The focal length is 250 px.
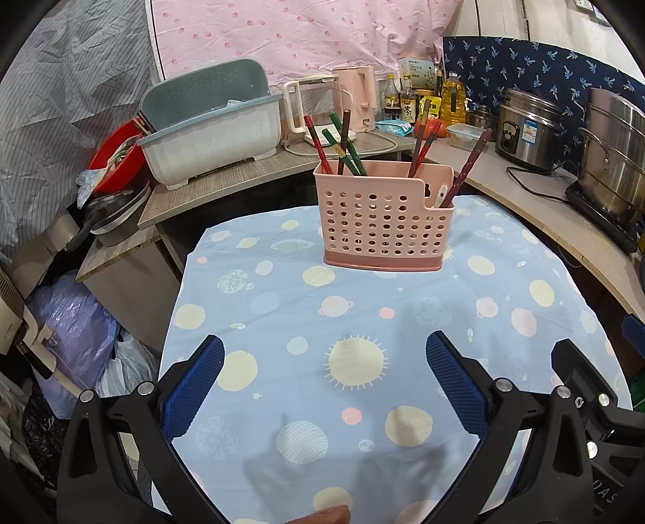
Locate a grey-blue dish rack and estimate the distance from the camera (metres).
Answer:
[214,133], 0.524 metres

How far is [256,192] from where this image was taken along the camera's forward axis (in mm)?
670

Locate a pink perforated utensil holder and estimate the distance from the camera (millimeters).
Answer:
(385, 224), 317 millimeters

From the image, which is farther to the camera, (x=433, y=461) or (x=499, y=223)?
(x=499, y=223)

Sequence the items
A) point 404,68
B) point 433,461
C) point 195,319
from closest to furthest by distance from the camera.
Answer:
point 433,461
point 195,319
point 404,68

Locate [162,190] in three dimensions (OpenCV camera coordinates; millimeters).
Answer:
(-477, -211, 604)

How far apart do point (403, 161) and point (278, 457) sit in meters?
0.828

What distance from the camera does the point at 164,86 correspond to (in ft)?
1.549

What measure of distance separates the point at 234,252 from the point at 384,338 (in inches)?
11.89

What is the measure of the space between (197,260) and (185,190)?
0.274 metres

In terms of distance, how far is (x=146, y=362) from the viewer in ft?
2.347

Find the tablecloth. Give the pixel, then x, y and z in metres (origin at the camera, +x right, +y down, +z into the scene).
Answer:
(282, 306), at (-0.054, 0.061, 0.330)

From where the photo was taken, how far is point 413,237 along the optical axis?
32.6cm

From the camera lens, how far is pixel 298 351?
0.277m

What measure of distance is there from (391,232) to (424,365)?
0.578 feet

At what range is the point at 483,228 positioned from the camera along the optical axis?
1.375ft

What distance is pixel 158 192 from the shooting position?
0.608m

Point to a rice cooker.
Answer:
[528, 129]

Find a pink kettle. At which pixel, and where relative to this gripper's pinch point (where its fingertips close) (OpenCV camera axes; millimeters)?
[361,97], offset (129, -586, 563)

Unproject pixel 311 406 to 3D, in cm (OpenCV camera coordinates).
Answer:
(-1.2, 14.9, 22.4)

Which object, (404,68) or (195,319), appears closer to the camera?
(195,319)

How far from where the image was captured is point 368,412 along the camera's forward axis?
0.214 m

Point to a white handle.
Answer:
(440, 196)
